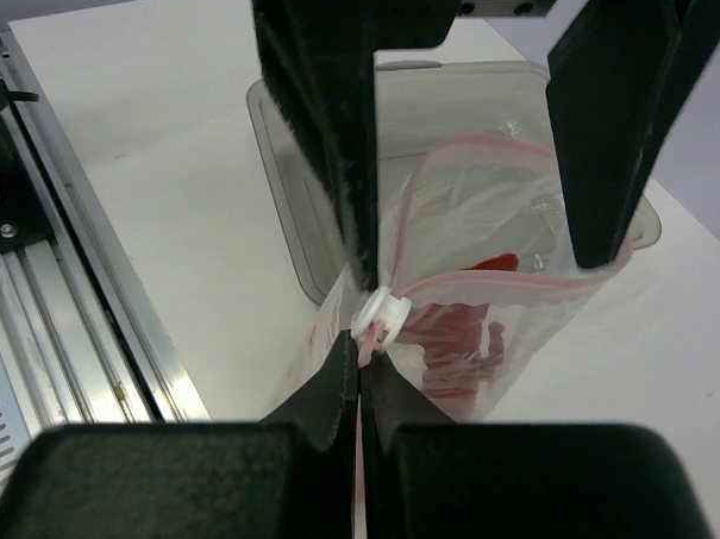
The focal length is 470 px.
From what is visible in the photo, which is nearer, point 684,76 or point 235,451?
point 235,451

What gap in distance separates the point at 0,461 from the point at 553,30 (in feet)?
2.93

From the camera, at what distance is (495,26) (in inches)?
32.88

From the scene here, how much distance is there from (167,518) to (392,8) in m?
0.14

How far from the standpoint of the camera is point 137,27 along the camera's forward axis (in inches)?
26.32

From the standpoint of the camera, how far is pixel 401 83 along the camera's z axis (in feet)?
1.99

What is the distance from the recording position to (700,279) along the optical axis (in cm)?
61.3

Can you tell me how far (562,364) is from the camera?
20.14 inches

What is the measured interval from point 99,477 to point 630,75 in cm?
14.1

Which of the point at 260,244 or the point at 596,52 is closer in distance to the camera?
the point at 596,52

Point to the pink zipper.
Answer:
[514,279]

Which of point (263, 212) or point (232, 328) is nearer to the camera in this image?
point (232, 328)

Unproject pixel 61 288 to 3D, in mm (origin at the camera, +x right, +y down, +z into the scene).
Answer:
(-296, 19, 459)

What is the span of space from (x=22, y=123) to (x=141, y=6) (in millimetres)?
265

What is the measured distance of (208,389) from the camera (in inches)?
17.14

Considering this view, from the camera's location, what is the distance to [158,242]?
0.50 metres

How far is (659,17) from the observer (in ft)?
0.36

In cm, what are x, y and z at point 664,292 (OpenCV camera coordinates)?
(39.3, 2.9, 59.1)
